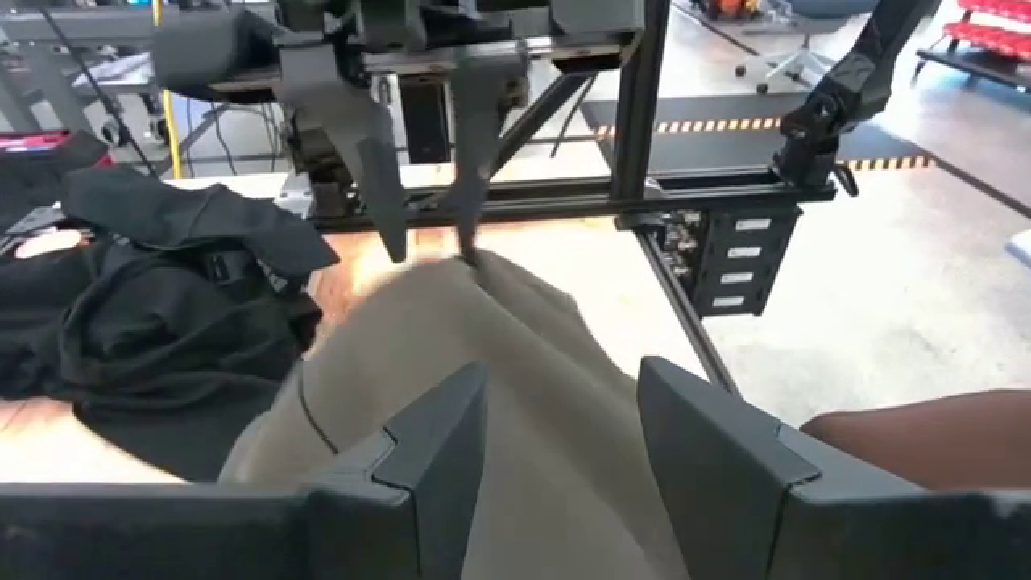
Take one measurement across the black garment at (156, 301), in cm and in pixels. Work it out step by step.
Actual size ≈ 22.1 cm
Edges: (98, 432), (206, 189)
Size in pixels = √((206 - 98)² + (432 - 189)²) = 266 px
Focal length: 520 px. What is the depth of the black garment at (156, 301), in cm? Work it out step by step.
Distance = focal length × actual size / size in pixels = 520 × 22.1 / 266 = 43.2 cm
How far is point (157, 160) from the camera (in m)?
2.537
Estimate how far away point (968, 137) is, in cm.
265.2
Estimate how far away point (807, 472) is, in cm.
6.1
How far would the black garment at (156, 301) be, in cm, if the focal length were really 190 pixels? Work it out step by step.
Distance = focal length × actual size / size in pixels = 190 × 22.1 / 266 = 15.8 cm
